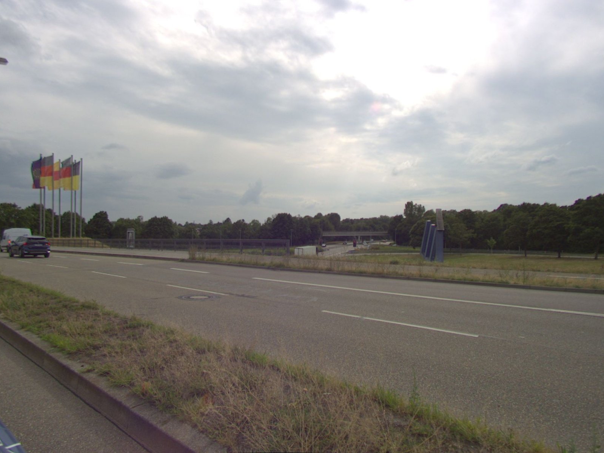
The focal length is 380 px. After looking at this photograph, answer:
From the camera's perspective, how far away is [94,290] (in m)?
10.4

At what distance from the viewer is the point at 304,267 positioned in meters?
18.1

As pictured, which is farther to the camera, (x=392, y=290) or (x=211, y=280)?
(x=211, y=280)

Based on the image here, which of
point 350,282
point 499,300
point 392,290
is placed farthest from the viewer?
point 350,282

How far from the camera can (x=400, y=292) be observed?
1139 centimetres

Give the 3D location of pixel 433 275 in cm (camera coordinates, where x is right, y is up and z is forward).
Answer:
(515, -186, 1513)

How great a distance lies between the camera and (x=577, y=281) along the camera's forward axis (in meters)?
13.8

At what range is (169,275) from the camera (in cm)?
1567

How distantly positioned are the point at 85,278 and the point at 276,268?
337 inches

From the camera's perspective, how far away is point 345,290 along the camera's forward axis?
11.9 meters

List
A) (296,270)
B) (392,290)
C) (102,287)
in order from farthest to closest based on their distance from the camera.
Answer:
(296,270)
(392,290)
(102,287)

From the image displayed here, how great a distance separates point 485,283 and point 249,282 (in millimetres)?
8508

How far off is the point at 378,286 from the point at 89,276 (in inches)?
436

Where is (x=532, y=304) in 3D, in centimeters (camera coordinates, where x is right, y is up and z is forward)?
(555, -184, 942)

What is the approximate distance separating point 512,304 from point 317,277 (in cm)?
793

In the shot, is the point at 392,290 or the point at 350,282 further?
the point at 350,282

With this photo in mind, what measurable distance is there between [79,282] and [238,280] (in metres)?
5.43

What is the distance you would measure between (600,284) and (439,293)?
19.8 feet

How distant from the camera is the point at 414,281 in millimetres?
15014

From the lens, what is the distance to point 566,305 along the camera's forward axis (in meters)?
9.53

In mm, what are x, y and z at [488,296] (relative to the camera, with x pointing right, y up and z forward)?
(5230, -1917, 10910)

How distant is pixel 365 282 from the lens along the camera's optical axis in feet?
46.7

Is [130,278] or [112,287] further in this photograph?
[130,278]
